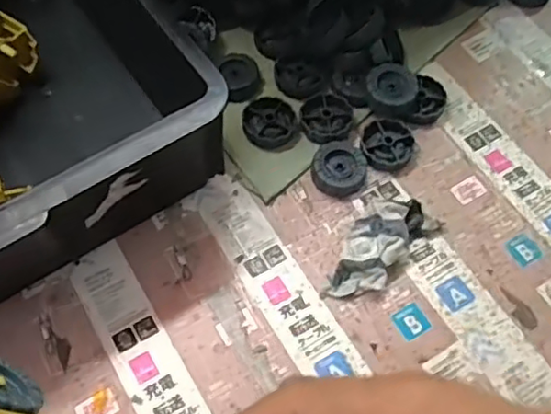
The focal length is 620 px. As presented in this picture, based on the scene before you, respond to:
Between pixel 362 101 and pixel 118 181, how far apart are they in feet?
0.648

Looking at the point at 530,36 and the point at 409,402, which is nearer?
the point at 409,402

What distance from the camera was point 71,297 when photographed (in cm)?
39.7

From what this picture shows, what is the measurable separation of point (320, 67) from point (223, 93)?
147 mm

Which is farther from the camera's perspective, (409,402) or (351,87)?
(351,87)

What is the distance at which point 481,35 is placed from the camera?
0.506 m

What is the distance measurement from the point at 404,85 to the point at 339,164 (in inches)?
3.05

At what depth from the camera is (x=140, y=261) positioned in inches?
16.14

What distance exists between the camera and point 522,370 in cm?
37.9

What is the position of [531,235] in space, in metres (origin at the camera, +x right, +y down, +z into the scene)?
(0.174, 0.019, 0.421)

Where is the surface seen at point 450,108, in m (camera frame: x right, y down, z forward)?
(0.134, -0.076, 0.474)

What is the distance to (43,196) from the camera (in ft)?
1.030

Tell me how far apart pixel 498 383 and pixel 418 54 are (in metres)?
0.257

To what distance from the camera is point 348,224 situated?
1.392ft

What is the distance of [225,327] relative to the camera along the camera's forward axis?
389 millimetres

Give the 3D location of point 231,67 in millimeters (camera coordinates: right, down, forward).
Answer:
(-33, -106, 471)

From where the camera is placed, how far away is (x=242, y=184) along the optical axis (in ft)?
1.432

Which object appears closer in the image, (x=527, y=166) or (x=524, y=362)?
(x=524, y=362)

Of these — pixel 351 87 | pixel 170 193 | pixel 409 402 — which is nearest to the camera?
pixel 409 402

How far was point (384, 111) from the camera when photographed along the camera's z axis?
0.458 metres

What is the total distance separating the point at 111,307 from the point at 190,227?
0.074m

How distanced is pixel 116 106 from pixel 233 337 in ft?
0.656

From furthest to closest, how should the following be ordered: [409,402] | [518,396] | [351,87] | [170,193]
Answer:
1. [351,87]
2. [170,193]
3. [518,396]
4. [409,402]
